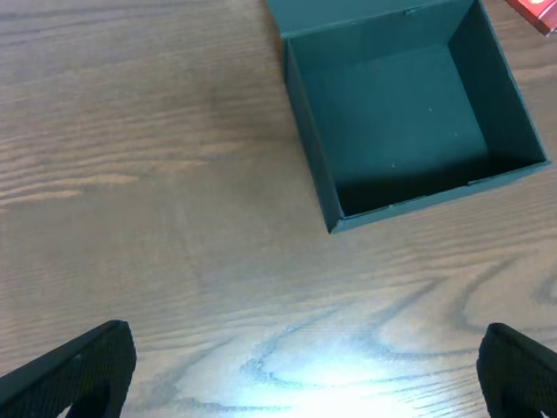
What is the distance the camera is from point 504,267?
0.38 m

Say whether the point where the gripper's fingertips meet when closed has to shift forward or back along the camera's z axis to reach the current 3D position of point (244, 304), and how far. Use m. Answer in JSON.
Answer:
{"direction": "forward", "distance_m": 0.287}

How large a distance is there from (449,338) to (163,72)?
0.42m

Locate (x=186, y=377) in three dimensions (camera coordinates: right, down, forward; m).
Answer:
(-0.089, 0.164, 0.371)

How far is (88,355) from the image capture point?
80 mm

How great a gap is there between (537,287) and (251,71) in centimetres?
38.5

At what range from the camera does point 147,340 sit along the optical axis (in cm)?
37.9

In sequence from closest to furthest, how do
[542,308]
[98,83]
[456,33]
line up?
[542,308]
[456,33]
[98,83]

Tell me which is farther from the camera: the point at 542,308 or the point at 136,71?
the point at 136,71

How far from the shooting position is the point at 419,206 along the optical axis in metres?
0.36

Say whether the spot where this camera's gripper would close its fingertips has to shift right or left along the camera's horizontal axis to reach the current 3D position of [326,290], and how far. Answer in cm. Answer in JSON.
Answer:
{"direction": "right", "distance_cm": 4.4}

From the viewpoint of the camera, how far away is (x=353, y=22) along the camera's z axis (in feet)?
1.15

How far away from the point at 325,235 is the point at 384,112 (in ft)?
0.50

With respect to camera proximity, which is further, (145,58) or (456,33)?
(145,58)

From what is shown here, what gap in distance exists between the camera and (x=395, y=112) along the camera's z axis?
1.350ft

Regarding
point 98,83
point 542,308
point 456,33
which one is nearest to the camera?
point 542,308

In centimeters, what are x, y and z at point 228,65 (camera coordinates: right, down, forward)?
(-5.6, -16.2, 43.0)

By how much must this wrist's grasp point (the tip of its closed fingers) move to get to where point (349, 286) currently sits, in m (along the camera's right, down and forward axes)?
(0.068, 0.045, 0.285)

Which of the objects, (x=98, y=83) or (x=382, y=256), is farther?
(x=98, y=83)

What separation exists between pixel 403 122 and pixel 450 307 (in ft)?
0.67

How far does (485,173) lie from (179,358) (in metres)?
0.37

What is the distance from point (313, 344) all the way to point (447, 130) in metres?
0.27

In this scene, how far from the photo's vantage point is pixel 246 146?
1.350 feet

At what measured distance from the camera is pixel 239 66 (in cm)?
42.9

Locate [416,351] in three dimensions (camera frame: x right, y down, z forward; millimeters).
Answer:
(137, 142, 366)

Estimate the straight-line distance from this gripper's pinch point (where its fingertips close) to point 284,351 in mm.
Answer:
296

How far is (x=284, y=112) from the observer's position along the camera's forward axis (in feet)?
1.37
